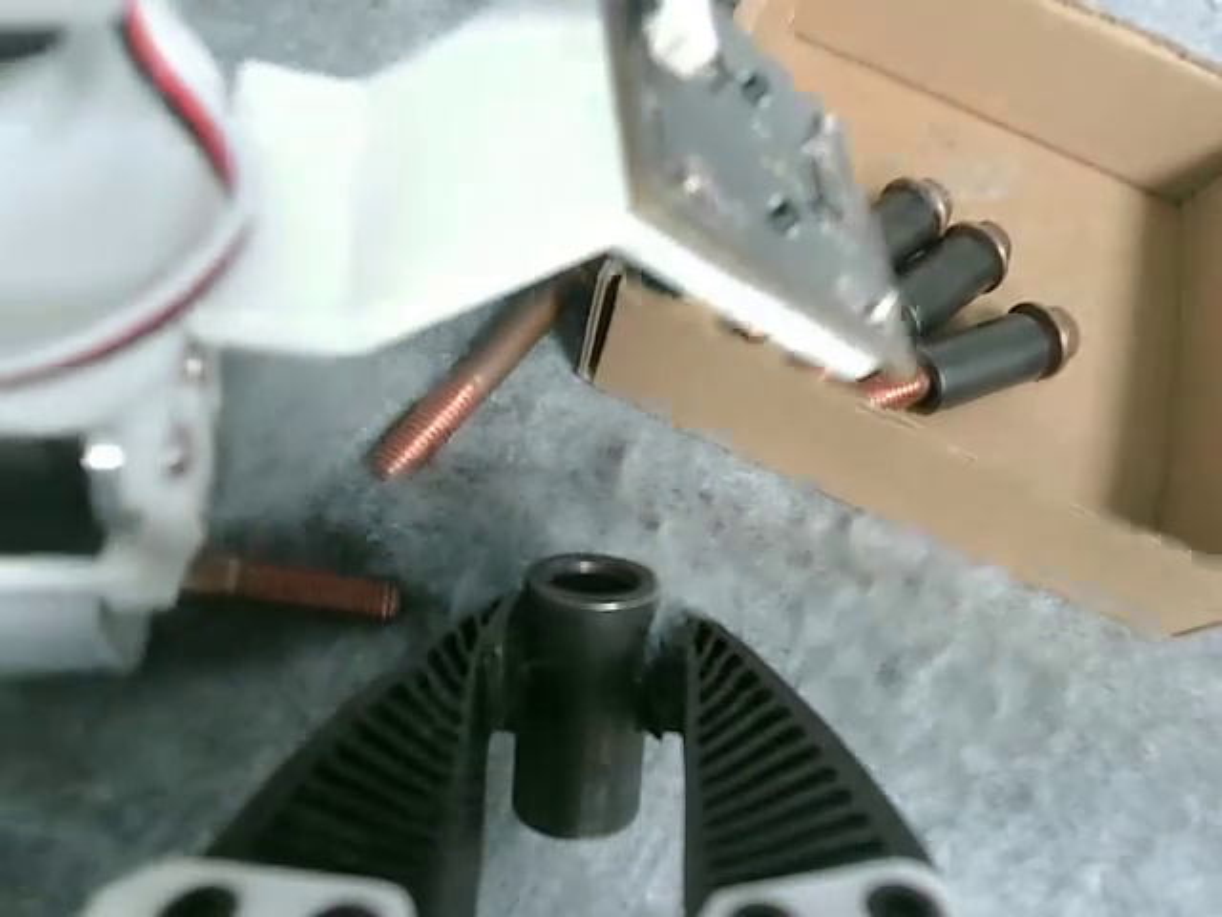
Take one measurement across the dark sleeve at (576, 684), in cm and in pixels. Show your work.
True span ≈ 3.8 cm
Edge pixels: (560, 838), (590, 553)
Span in the image = √((590 − 560)² + (838 − 553)²) = 287 px
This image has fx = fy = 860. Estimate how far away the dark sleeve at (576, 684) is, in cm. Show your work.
Distance = focal length × true span / span in the image = 860 × 3.8 / 287 = 11.4 cm
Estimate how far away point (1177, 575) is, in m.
0.187
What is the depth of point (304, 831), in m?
0.079
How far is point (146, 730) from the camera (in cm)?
15.0
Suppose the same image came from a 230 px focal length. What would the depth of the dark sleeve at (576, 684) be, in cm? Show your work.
Distance = focal length × true span / span in the image = 230 × 3.8 / 287 = 3.0 cm
